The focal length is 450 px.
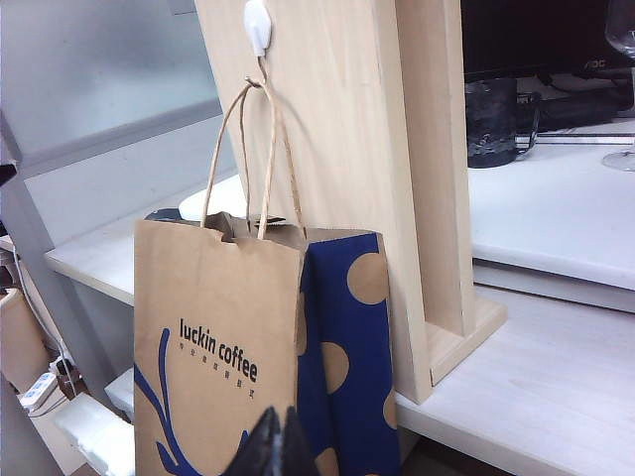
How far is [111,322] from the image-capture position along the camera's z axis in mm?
870

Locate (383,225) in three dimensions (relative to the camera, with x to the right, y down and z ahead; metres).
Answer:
(0.038, -0.007, 0.282)

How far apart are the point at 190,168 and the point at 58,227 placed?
284mm

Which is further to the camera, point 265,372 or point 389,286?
point 389,286

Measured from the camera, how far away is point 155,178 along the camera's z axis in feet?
2.996

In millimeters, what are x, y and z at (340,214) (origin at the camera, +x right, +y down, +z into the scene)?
(12, -15, 313)

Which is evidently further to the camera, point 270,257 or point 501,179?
point 501,179

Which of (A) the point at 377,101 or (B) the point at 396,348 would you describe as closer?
(A) the point at 377,101

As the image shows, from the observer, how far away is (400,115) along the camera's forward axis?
25.3 cm

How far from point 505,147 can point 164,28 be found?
2.277ft

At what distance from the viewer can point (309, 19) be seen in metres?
0.268

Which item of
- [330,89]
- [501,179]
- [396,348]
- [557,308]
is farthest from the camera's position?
[501,179]

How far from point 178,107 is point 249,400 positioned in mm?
795

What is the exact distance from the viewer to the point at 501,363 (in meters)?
0.351

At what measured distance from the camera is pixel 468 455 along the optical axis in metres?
0.323

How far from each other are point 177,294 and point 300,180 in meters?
0.125

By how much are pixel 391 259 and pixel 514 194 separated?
0.899 feet

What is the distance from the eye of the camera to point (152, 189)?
91.0 centimetres

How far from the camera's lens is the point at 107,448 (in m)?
0.696

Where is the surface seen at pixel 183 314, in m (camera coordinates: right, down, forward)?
(-0.103, 0.058, 0.334)

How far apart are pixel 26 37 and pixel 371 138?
72.6cm

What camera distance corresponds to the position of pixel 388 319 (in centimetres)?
29.4

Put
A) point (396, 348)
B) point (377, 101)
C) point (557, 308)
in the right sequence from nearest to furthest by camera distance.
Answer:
point (377, 101) < point (396, 348) < point (557, 308)
